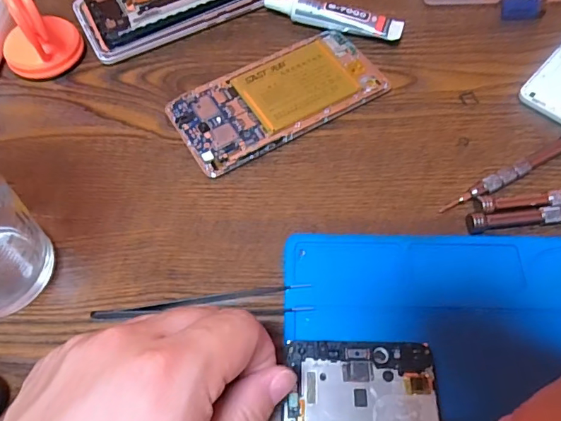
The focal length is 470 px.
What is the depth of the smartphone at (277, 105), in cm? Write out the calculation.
Edges: (184, 143), (362, 53)
Physical size across the line of sight ≈ 13.5 cm
Apparent size = √((362 - 184)² + (143 - 53)²) = 199 px
Depth = focal length · physical size / apparent size = 470 · 13.5 / 199 = 31.9 cm
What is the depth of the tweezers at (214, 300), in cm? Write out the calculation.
Edges: (92, 318), (309, 307)
Physical size across the line of sight ≈ 11.5 cm
Apparent size = √((309 - 92)² + (318 - 307)²) = 217 px
Depth = focal length · physical size / apparent size = 470 · 11.5 / 217 = 24.9 cm
